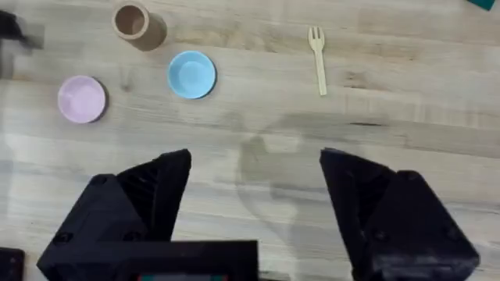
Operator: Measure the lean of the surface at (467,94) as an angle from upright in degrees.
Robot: approx. 90 deg
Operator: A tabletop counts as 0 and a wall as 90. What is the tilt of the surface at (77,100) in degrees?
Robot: approx. 2 deg
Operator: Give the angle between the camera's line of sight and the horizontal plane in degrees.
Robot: approx. 87 deg
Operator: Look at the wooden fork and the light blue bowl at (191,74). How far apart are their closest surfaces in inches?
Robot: approx. 6.3 inches
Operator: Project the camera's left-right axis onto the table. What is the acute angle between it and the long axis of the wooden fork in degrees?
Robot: approx. 87 deg
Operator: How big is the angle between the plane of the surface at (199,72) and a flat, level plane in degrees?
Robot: approx. 5 deg
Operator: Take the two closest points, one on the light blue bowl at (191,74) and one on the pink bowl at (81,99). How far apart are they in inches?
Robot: approx. 4.2 inches
